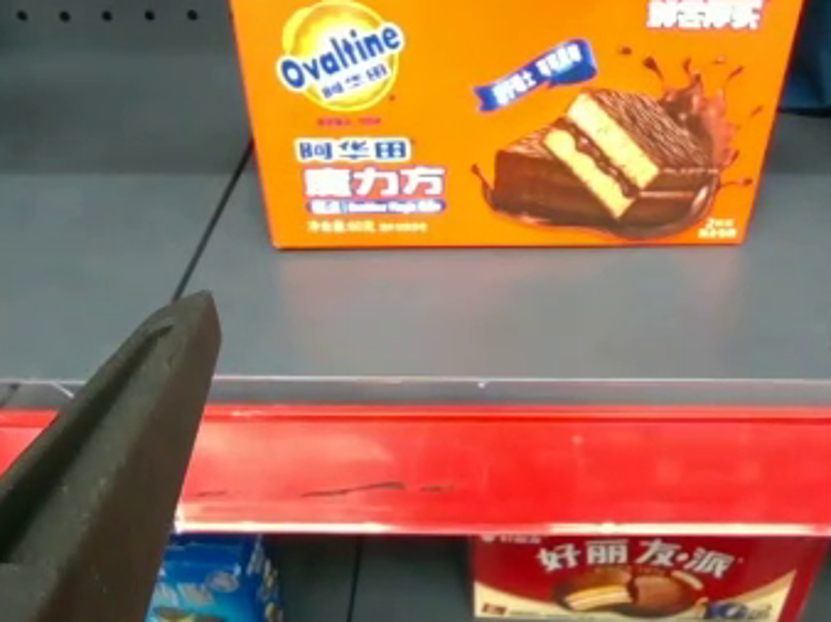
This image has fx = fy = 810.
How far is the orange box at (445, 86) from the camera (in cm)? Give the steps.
Physical size ≈ 18.0 cm
Edge pixels: (248, 89), (781, 83)
Apparent size = √((781 − 248)² + (89 − 83)²) = 533 px
Distance from the camera = focal length × physical size ÷ apparent size = 810 × 18.0 ÷ 533 = 27.4 cm
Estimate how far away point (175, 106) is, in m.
0.409
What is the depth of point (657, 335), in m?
0.266
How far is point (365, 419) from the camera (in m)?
0.241
